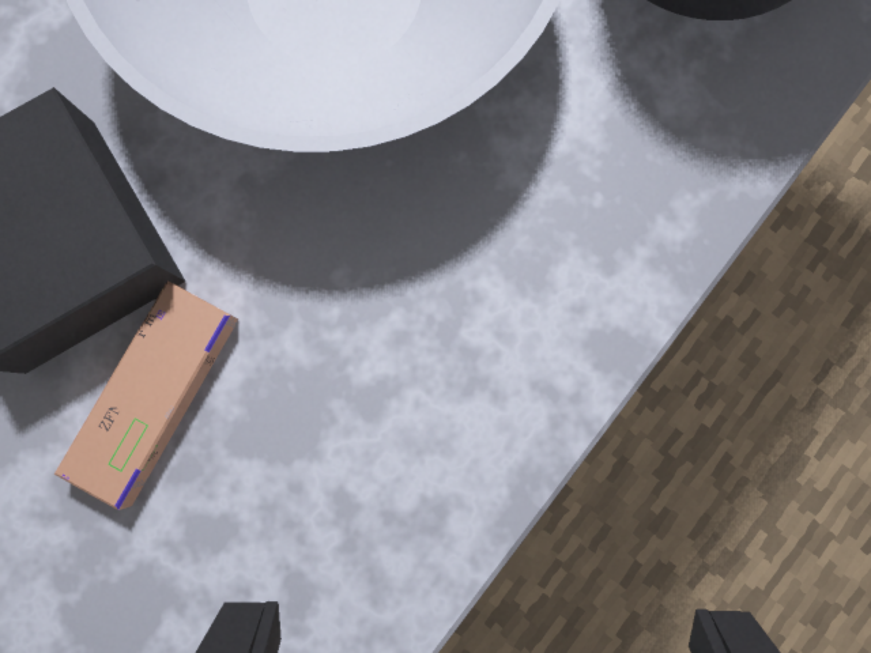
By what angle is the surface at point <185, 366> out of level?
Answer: 0 deg
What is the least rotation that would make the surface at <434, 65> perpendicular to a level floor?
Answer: 48 deg
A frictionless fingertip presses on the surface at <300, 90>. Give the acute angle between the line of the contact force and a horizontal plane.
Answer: 50 deg
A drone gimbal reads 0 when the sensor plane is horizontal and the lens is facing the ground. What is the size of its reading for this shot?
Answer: 7 deg
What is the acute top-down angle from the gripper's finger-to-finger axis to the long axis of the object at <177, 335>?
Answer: 63 deg
